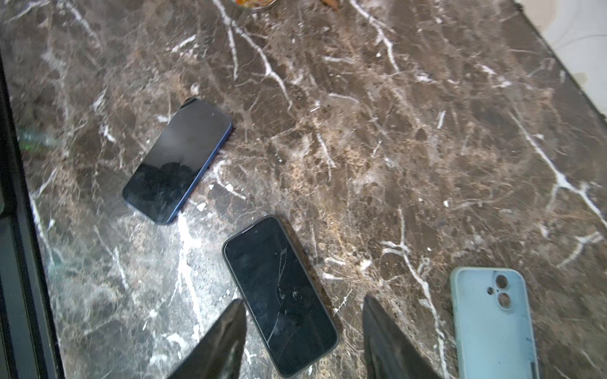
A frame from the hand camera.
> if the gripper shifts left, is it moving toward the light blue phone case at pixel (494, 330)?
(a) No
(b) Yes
a
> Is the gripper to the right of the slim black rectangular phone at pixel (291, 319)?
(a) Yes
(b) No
a
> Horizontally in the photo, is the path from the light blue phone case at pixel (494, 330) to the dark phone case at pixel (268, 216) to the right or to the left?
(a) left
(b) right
a
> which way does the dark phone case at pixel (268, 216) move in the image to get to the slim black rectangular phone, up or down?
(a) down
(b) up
a
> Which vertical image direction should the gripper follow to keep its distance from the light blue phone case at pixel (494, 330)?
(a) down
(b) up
b
